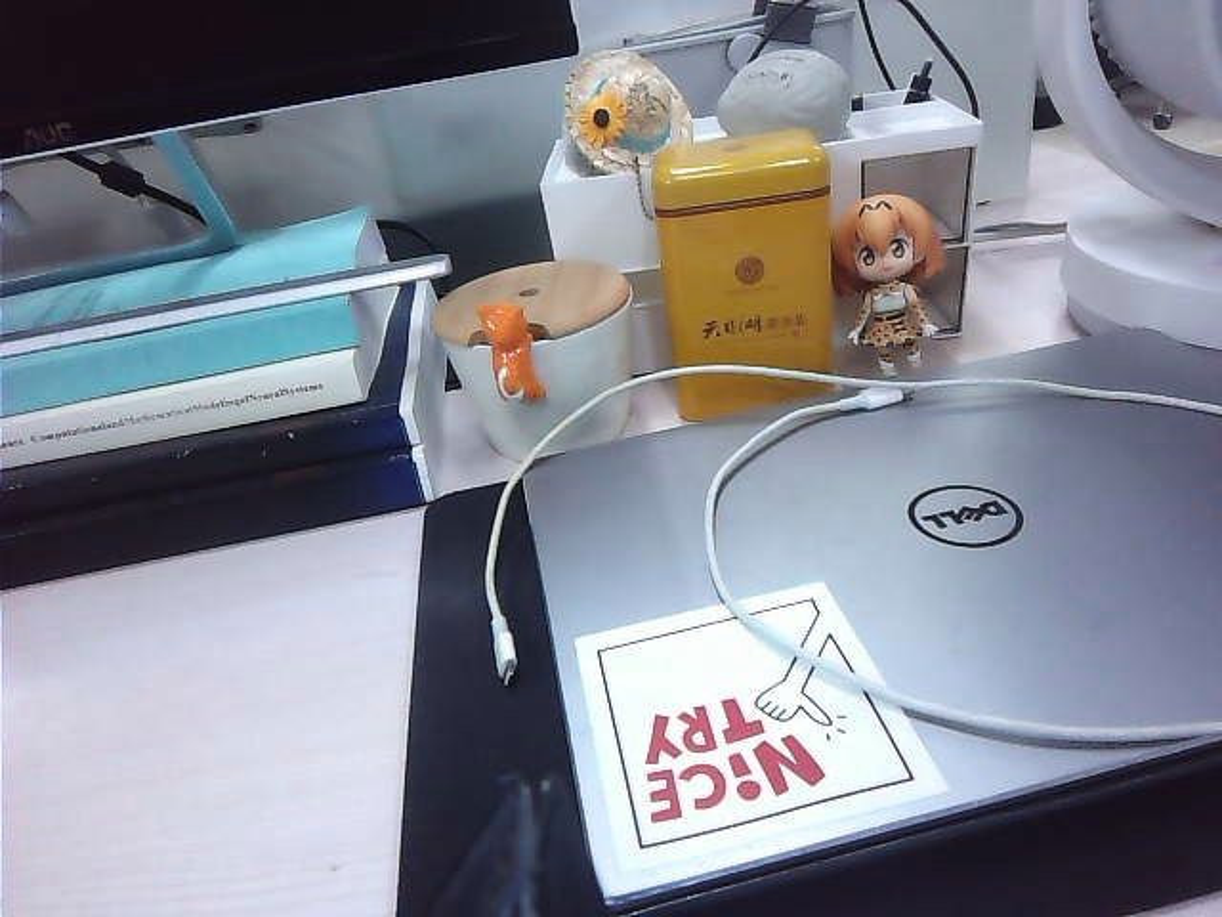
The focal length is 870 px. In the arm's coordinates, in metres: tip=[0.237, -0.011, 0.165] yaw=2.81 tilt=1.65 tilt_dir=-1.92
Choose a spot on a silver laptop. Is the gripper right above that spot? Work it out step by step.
Silver laptop: pixel (919, 593)
Spot straight below the gripper: below the picture
Offset right in the picture ≈ 0.092 m
Offset up in the picture ≈ 0.180 m
Picture right, in the arm's axes = (cos(yaw), sin(yaw)) = (cos(2.81), sin(2.81)) = (-0.946, 0.326)
Picture up, in the arm's axes = (-sin(yaw), cos(yaw)) = (-0.326, -0.946)
Move = offset right × picture right + offset up × picture up = 0.092 × (-0.946, 0.326) + 0.180 × (-0.326, -0.946) = (-0.146, -0.140) m
Target = tip + move = (0.237, -0.011) + (-0.146, -0.140) = (0.091, -0.151) m
Length of the move = √((-0.146)² + (-0.140)²) = 0.202 m
Lined up (within 0.02 m)? 0.202 ≥ 0.02, so no
